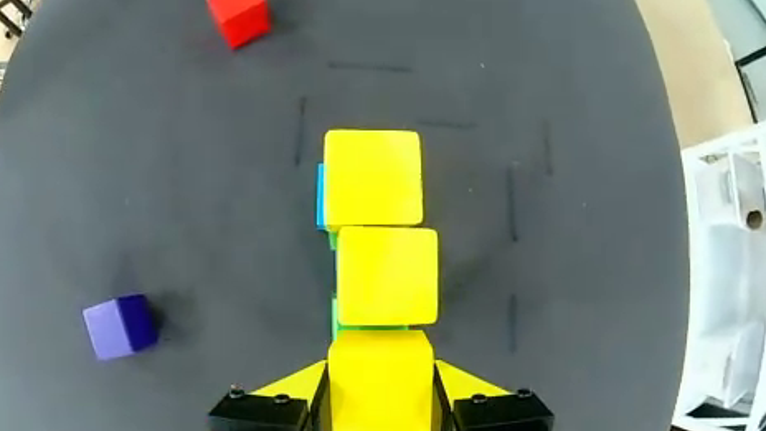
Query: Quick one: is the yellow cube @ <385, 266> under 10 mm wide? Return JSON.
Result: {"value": false}
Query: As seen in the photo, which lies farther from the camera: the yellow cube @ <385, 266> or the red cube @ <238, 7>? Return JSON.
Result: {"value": "red cube"}
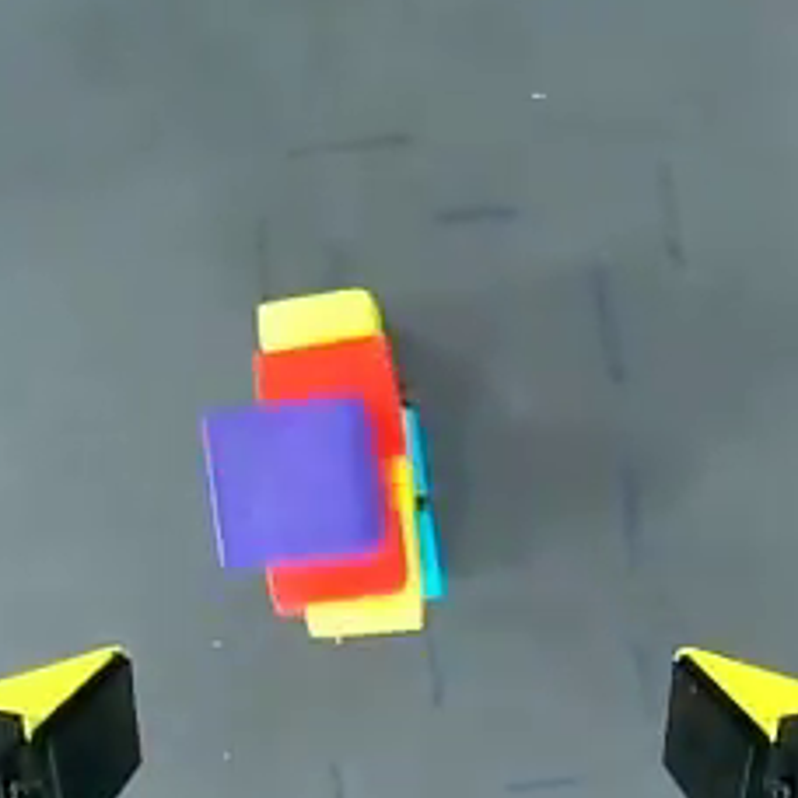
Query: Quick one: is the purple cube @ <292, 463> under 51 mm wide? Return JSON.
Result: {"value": true}
